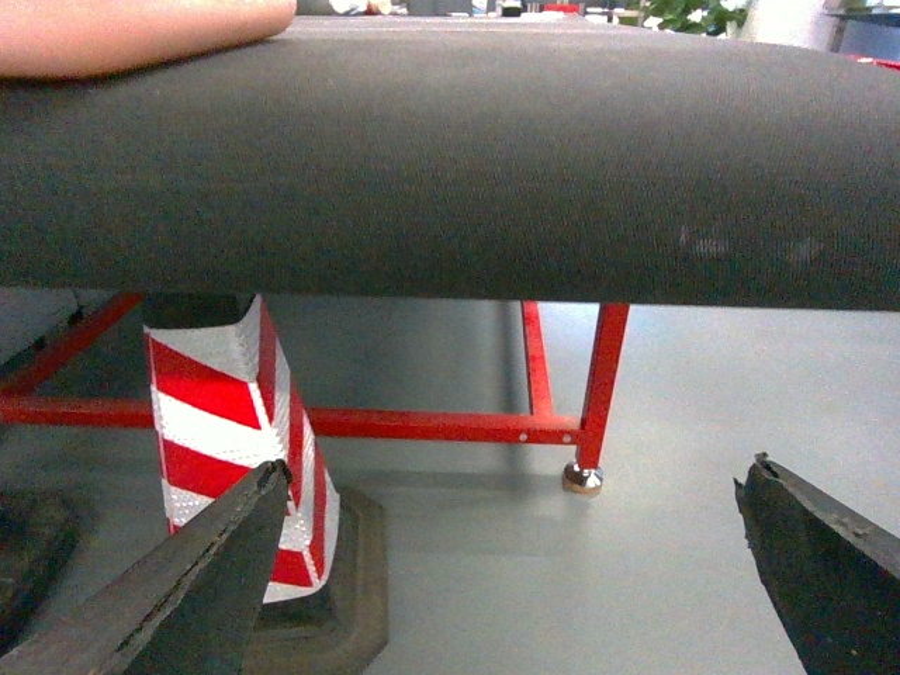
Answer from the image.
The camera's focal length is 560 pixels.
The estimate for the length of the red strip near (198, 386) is 12.2 centimetres.
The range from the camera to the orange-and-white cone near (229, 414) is 65.2 centimetres.
